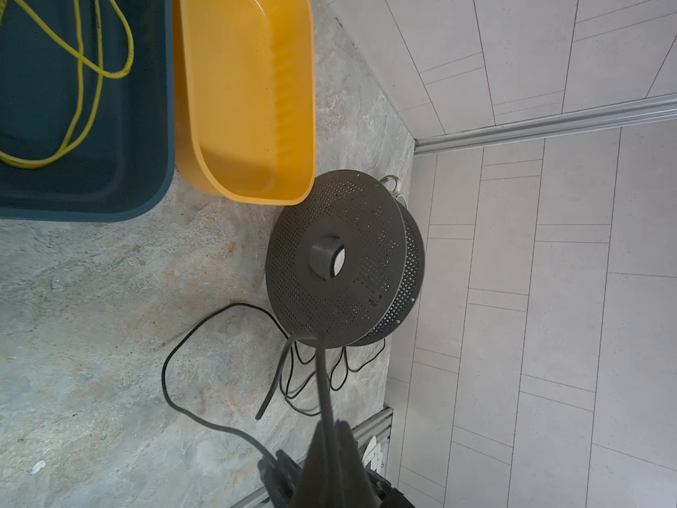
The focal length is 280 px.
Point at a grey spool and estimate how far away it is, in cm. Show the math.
Location: (344, 265)
Edge pixels: (281, 323), (404, 207)
Span in pixels = sqrt((404 - 281)**2 + (323 - 207)**2) = 169 px
True span ~ 19.7 cm
Depth = focal length * true span / span in pixels = 280 * 19.7 / 169 = 32.6 cm
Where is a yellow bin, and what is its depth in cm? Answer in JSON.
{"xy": [243, 43], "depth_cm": 33.4}
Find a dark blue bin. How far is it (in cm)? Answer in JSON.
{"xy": [110, 178], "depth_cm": 24.1}
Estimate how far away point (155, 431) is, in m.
0.29
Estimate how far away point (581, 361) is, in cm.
62.1
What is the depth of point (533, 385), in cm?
66.3
